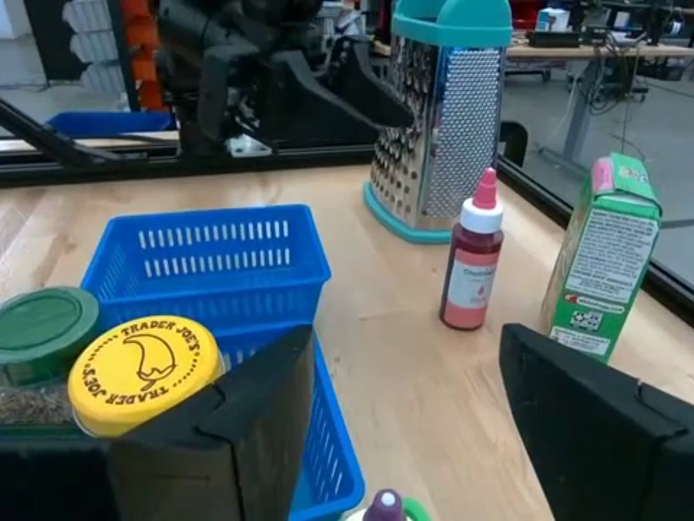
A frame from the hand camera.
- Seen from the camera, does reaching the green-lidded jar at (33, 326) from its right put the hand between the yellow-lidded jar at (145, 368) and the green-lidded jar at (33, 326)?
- yes
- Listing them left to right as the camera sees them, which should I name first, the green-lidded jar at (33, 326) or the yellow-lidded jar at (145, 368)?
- the green-lidded jar
